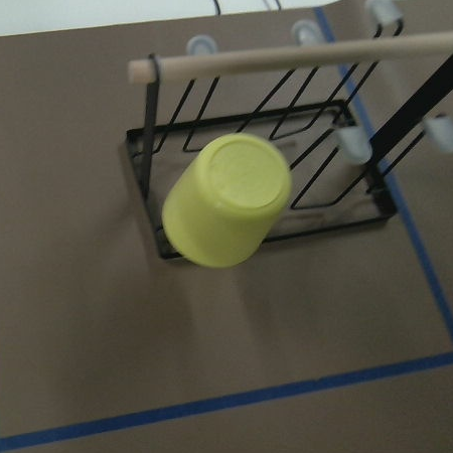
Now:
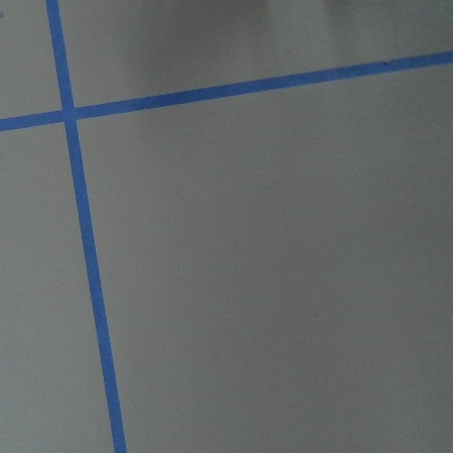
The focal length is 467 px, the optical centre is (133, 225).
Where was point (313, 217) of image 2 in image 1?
out of view
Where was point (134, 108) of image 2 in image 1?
[60, 437]
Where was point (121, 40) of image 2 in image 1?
[48, 363]
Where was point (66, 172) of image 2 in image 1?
out of view
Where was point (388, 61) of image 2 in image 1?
[317, 378]
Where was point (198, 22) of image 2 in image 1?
[126, 343]
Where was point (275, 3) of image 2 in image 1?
[200, 322]
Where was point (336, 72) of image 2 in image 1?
[267, 392]
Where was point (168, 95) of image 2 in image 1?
[96, 421]
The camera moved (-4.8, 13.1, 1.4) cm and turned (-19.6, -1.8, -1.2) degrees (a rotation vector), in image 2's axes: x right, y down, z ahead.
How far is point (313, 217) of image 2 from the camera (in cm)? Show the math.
In image 1: out of view, so can't triangulate
Depth by eye ≈ 38.8 cm
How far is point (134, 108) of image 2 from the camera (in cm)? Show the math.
In image 1: (60, 437)
Lens distortion: small
Without the rotation = (60, 437) rotated by (19.6, 1.8, 1.2) degrees = (78, 263)
Parallax in y = 263 - 108 = 155 px
Pixels from centre = 263 - 225 = 38 px
Depth = (focal length × move down - pixels from centre × move ahead) / parallax = (467 × 13.1 - 38 × 1.4) / 155 = (6117.7 - 53.2) / 155 = 6064.5 / 155 = 39.1 cm
